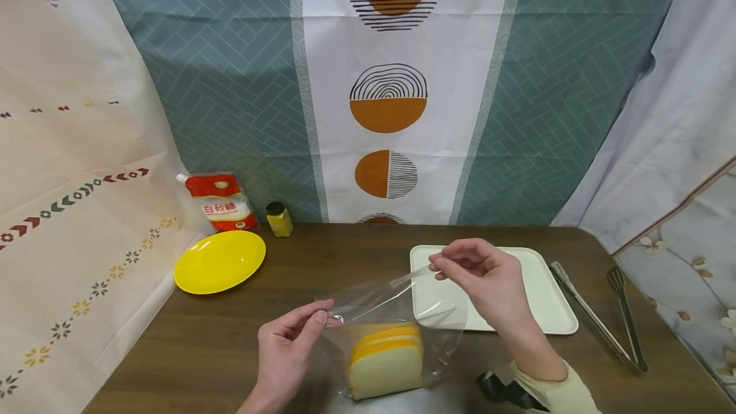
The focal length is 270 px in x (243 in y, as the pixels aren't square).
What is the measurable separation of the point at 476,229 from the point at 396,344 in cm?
48.2

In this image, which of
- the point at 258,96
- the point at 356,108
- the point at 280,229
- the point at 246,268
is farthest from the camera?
the point at 280,229

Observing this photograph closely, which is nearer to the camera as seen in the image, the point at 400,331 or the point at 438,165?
the point at 400,331

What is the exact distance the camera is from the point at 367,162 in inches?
25.19

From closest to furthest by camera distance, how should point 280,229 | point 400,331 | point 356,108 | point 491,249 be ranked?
point 491,249
point 400,331
point 356,108
point 280,229

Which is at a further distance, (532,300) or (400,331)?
(532,300)

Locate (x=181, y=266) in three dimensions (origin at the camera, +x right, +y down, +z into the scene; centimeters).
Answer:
(-43.3, 14.8, 61.5)

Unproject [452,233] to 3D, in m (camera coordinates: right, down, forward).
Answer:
(0.223, 0.079, 0.749)

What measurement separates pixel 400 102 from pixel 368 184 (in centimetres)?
22.6

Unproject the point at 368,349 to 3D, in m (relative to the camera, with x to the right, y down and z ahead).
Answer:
(-0.004, 0.212, 0.366)

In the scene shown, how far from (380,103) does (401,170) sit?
0.175 m

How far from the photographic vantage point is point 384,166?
2.114 feet

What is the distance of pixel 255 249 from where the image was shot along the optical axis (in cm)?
64.9

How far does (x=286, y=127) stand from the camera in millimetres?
540

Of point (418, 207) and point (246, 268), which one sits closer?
point (246, 268)

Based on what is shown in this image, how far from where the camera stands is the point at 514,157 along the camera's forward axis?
0.608 m

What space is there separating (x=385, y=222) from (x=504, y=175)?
32.8 cm

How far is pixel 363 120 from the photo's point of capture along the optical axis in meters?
0.555

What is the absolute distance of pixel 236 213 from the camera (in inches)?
27.40

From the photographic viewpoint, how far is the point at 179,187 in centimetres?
63.5

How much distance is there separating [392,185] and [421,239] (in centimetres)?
18.7

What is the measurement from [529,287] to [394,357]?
35.7 centimetres

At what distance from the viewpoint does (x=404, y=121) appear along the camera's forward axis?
56.4 centimetres
